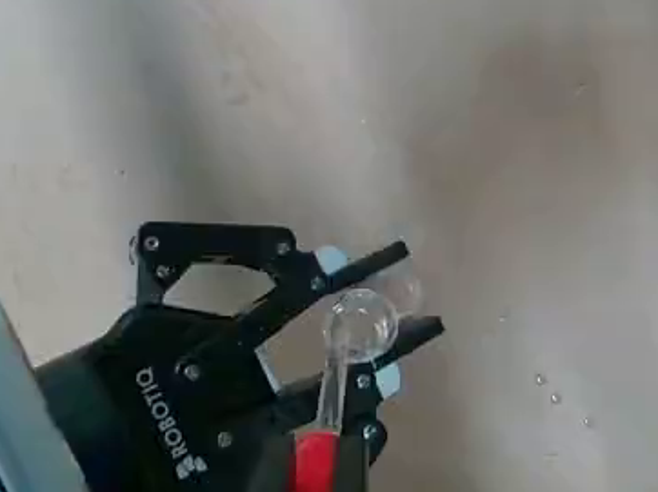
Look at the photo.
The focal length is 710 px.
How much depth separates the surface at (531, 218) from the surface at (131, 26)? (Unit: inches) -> about 3.8 inches
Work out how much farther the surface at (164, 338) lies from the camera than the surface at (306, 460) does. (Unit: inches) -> about 3.9 inches
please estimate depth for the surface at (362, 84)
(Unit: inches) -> about 16.2 inches
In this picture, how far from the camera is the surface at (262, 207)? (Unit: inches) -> about 18.4 inches
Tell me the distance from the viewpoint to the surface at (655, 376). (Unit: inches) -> about 14.8 inches
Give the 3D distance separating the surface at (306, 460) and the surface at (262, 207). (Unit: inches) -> about 13.1 inches
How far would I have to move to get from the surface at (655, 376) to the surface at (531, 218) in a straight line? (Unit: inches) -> about 4.3 inches
